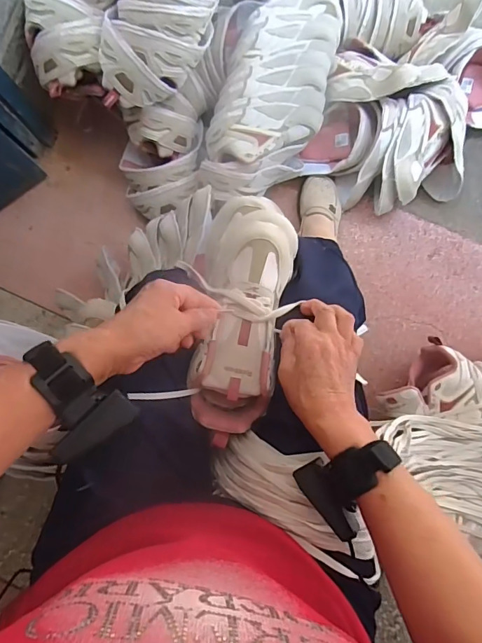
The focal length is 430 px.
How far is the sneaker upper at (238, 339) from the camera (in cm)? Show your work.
Endpoints: (238, 197), (223, 447)
Physical size: about 29.2 cm
Size in pixels = sqrt((238 - 223)^2 + (447 - 197)^2) = 250 px
Depth = focal length * physical size / size in pixels = 430 * 29.2 / 250 = 50.2 cm
